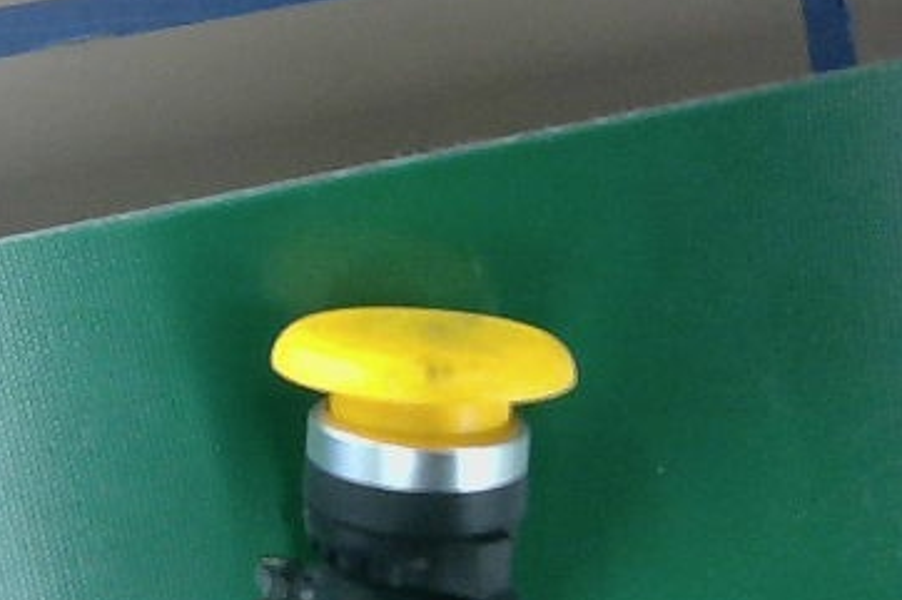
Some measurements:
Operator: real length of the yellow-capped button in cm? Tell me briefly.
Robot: The longest measurement of the yellow-capped button is around 4.2 centimeters.
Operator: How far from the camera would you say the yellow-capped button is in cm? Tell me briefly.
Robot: The camera sees the yellow-capped button at a depth of 15.2 centimeters.
